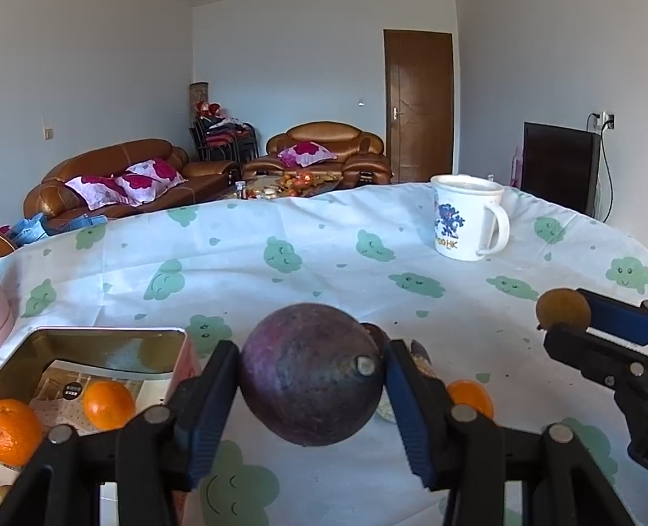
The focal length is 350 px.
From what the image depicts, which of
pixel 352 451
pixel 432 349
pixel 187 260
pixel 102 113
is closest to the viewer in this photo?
pixel 352 451

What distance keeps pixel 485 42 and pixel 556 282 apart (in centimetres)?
349.3

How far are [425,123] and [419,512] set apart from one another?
4.456 metres

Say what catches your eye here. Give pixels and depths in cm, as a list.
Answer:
- large dark purple fruit [312,374]: 9.5 cm
- gold tin [107,343]: 21.4 cm
- table [320,236]: 45.0 cm

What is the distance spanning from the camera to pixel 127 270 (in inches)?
14.31

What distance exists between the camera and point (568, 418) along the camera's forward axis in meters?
0.175

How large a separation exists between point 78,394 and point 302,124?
4078 millimetres

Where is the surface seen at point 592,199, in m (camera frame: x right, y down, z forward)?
(1.155, -0.266, 1.122)

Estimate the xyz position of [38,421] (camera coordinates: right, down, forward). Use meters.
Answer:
(-0.188, 0.107, 0.150)

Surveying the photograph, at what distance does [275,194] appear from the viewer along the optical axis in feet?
6.565

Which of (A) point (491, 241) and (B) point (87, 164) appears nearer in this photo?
(A) point (491, 241)

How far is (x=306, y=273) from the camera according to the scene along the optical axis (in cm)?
38.9

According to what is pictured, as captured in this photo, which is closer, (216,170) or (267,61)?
(216,170)

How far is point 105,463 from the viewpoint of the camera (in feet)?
0.192

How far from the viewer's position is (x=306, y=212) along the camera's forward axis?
465 mm

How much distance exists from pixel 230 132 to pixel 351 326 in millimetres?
4164

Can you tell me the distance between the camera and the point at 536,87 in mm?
1853

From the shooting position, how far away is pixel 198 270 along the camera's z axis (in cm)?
38.3
